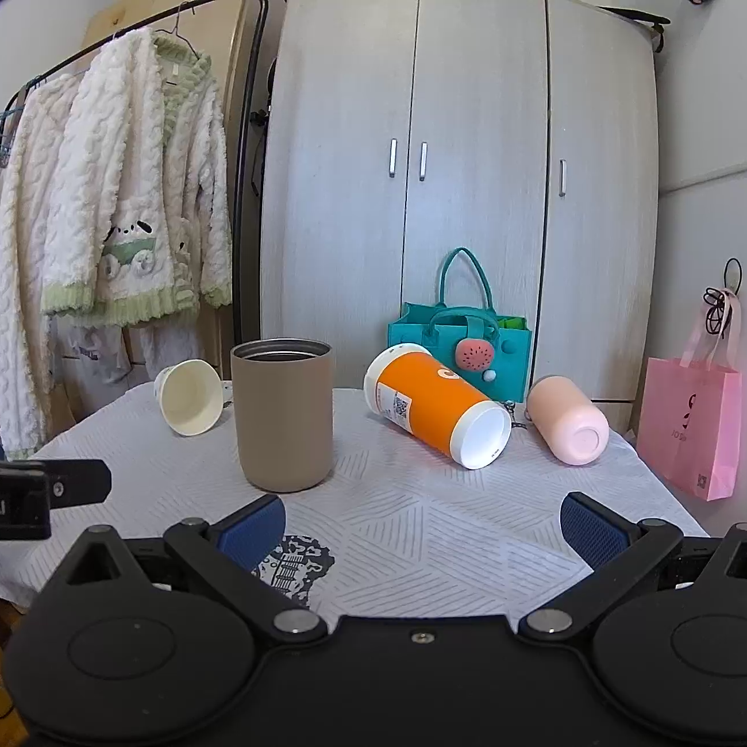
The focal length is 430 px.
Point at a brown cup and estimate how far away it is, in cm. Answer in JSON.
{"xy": [283, 380], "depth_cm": 26.8}
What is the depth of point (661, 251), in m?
1.021
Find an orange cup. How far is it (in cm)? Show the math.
Pixel: (414, 390)
Endpoints: (371, 363), (505, 444)
Span in pixels = sqrt((505 - 371)**2 + (444 - 363)**2) = 157 px
Physical span ~ 15.0 cm
Depth = focal length * physical span / span in pixels = 430 * 15.0 / 157 = 41.1 cm
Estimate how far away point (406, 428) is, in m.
0.397
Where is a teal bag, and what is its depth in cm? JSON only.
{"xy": [484, 346], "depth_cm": 82.7}
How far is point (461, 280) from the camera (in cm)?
98.9
